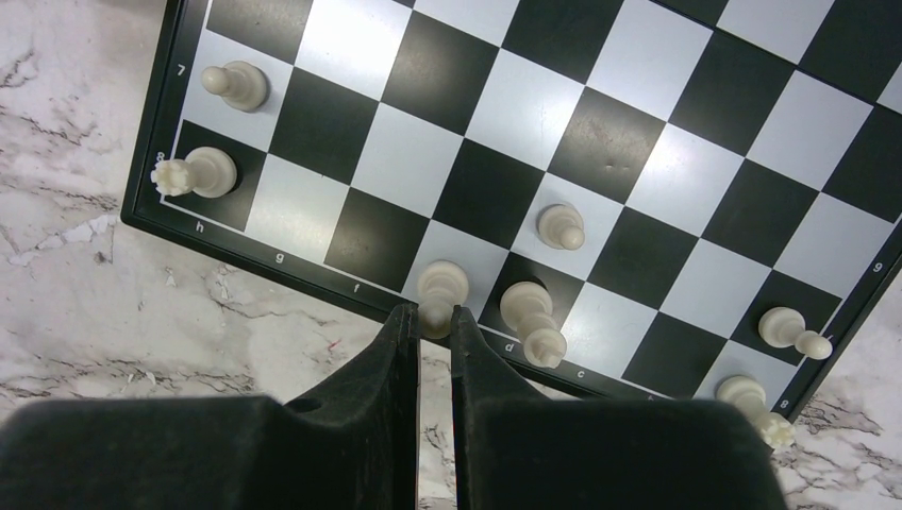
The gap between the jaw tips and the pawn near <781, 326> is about 131 millimeters.
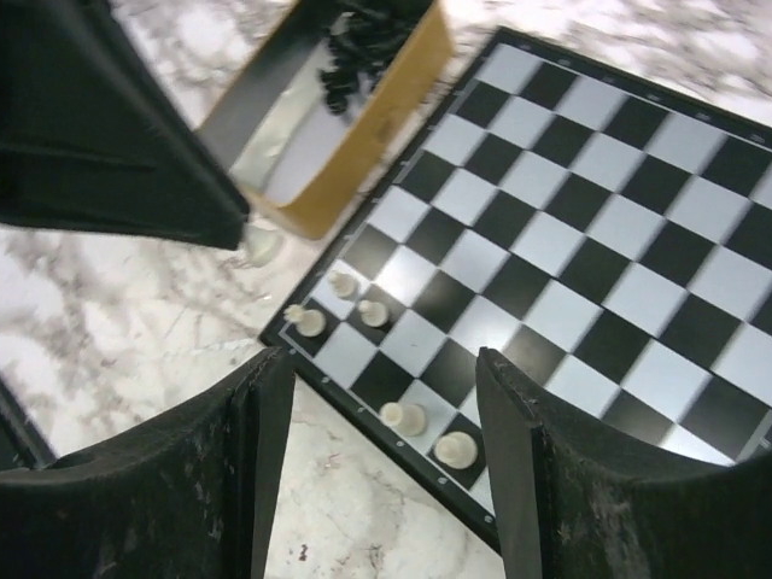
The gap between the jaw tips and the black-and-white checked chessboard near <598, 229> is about 208 millimeters.
